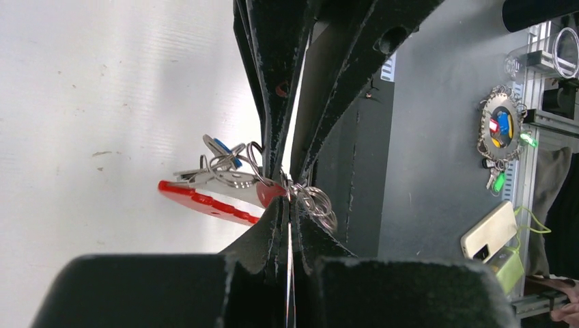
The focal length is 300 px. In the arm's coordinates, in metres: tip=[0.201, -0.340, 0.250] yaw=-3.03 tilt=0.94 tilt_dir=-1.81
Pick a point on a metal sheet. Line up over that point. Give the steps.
Metal sheet: pixel (123, 80)
Spot straight below the gripper: (210, 179)
Gap right in the image ~ -0.091 m
Gap up in the image ~ 0.109 m
Image right, in the arm's axes = (cos(yaw), sin(yaw)) = (cos(-3.03), sin(-3.03)) = (-0.994, -0.111)
Image up, in the arm's axes = (-sin(yaw), cos(yaw)) = (0.111, -0.994)
Move = gap right * image right + gap up * image up = -0.091 * (-0.994, -0.111) + 0.109 * (0.111, -0.994) = (0.103, -0.098) m
New position = tip + move = (0.201, -0.340) + (0.103, -0.098) = (0.304, -0.438) m
Length of the move = sqrt(0.103**2 + (-0.098)**2) = 0.142 m
Already lined up (within 0.02 m)? 0.142 >= 0.02, so no
